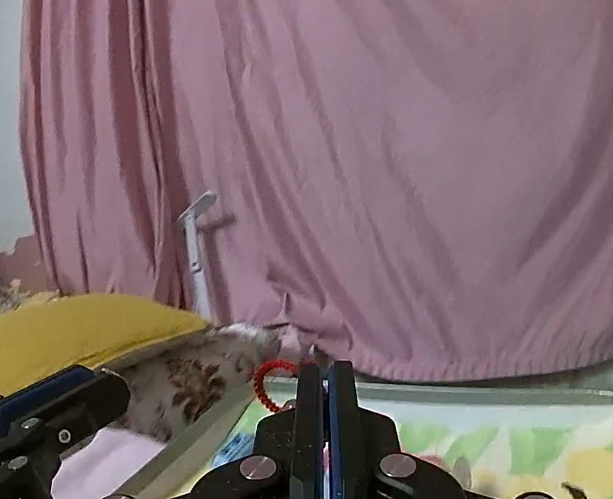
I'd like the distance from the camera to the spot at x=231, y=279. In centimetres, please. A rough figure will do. Its depth is about 144 centimetres.
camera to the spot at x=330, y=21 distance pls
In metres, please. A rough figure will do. I'd estimate 1.13 metres.
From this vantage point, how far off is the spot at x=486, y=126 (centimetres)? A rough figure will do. I'd estimate 103 centimetres.
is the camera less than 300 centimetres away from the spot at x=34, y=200 Yes
